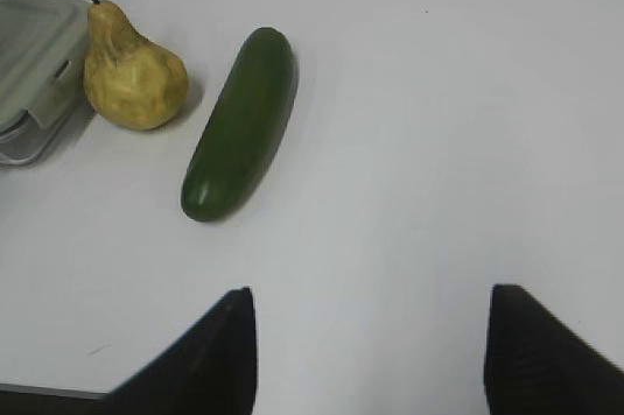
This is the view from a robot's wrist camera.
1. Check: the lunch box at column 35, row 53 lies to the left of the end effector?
Yes.
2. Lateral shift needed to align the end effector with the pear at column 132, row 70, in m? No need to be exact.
0.16 meters to the left.
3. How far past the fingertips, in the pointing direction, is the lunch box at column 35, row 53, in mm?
328 millimeters.
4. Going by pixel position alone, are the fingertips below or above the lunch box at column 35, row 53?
Below.
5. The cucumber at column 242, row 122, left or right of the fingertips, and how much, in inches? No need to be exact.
3 inches to the left.
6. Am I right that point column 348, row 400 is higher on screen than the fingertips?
No.
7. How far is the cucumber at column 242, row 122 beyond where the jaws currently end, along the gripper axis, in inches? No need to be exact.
12 inches.
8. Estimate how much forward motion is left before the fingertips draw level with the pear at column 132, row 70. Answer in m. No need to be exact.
0.32 meters.
